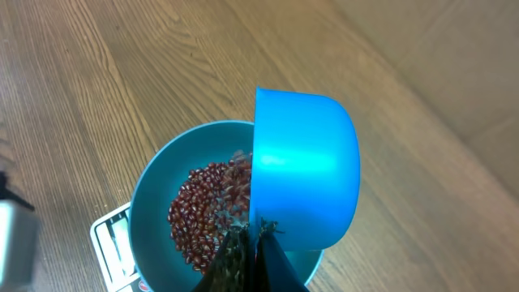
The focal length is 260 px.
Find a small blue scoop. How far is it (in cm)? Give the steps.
Position in the image: (305, 157)
Opposite edges: (252, 168), (359, 174)
Span in pixels = sqrt((359 - 252)^2 + (174 - 168)^2) = 107 px
True span ≈ 4.2 cm
Distance from the camera = focal length * true span / span in pixels = 260 * 4.2 / 107 = 10.2 cm
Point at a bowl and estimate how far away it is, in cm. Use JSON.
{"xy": [208, 143], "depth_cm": 26.7}
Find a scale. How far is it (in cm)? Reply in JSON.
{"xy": [109, 229], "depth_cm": 29.0}
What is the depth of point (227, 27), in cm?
43.2
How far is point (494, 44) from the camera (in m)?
0.290
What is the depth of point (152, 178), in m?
0.240
